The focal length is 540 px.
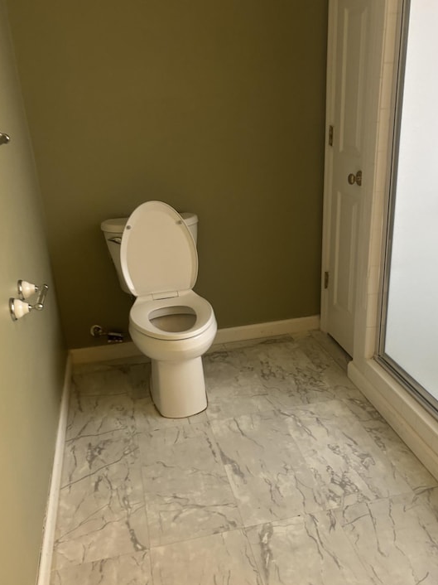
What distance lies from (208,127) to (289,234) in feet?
2.38

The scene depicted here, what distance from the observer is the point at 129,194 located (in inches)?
107

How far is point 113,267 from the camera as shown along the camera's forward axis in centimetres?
282

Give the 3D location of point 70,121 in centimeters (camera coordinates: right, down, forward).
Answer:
(-69, -80, 256)

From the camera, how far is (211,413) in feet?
8.03

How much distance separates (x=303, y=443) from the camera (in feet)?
7.26

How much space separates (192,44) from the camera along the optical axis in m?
2.56

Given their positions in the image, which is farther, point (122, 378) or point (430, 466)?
point (122, 378)

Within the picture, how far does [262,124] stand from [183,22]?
60 centimetres

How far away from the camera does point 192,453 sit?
2.20m

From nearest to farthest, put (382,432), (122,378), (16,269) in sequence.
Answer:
(16,269), (382,432), (122,378)

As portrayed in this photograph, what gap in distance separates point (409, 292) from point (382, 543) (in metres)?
1.01

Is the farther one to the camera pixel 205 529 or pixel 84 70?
pixel 84 70

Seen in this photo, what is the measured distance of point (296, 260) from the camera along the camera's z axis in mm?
3049

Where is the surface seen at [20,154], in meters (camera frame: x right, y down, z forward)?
(-0.81, -0.56, 2.22)

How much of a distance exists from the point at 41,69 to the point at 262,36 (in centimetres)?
104

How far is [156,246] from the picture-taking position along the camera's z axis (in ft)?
8.47

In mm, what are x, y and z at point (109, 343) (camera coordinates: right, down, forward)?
(-595, 278, 2957)

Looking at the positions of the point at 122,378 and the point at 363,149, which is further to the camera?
the point at 122,378

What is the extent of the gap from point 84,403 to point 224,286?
3.19 ft

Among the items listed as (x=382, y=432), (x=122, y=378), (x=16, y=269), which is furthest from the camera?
(x=122, y=378)

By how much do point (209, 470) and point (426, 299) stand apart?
110 centimetres

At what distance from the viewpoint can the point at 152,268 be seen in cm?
261
